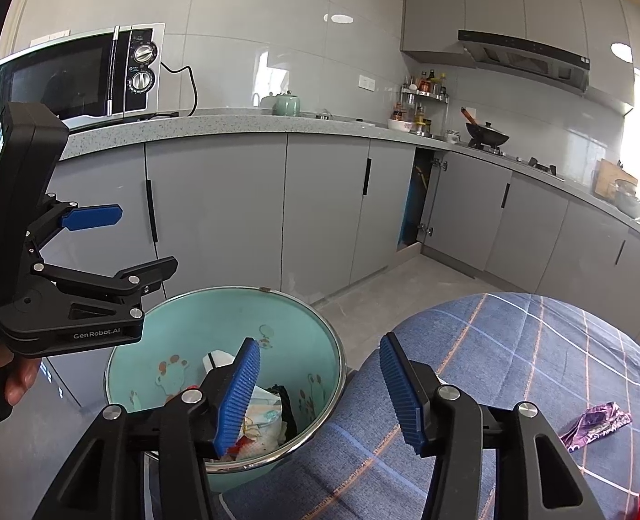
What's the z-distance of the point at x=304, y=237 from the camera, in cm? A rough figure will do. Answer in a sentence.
Its depth is about 96 cm.
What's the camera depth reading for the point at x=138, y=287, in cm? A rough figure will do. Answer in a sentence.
Its depth is about 14 cm.
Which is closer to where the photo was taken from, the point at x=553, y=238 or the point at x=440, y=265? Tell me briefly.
Should be the point at x=553, y=238.
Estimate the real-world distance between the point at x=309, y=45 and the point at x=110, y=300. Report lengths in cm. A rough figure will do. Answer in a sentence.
My estimate is 162 cm.
